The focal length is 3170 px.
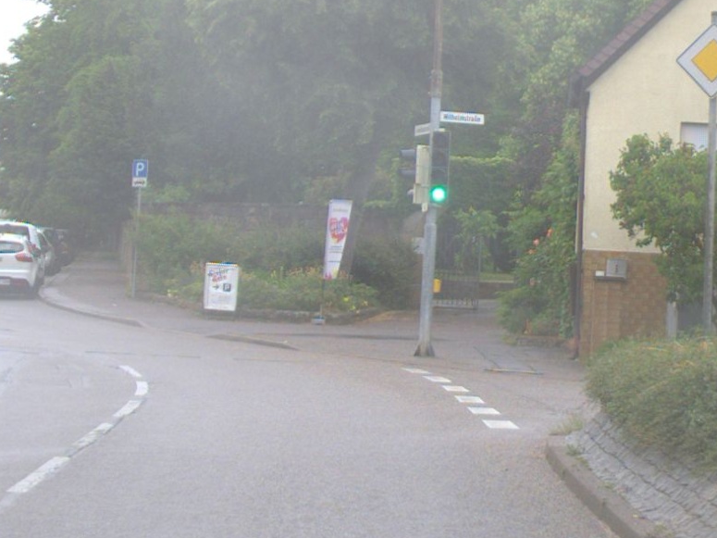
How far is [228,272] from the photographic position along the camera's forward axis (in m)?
66.6

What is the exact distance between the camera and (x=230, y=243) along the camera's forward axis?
6964cm

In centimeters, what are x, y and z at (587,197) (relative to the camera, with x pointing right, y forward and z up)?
(423, 5869, 130)

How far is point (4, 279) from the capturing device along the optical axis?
7450cm

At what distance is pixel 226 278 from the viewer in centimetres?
6359

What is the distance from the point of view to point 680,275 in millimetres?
49379

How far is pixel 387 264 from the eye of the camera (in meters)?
69.4

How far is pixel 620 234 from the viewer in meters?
49.5

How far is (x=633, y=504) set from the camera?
1676cm

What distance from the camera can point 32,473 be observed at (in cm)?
1948

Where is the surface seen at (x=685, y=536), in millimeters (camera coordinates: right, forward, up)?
(1525, 14798, -1239)

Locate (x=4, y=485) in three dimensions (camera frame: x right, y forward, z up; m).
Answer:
(-2.06, 18.46, -1.25)
